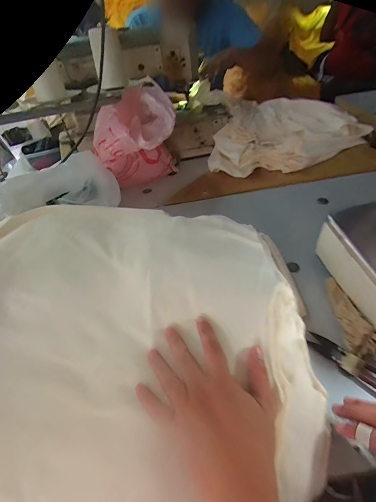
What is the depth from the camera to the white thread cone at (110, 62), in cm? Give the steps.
Edges: (99, 27), (112, 89)
Actual size parallel to the image plane ≈ 13.6 cm
Size in the image = √((112 − 99)² + (89 − 27)²) = 63 px
Focal length ≈ 300 px
Distance = focal length × actual size ÷ size in the image = 300 × 13.6 ÷ 63 = 64.8 cm
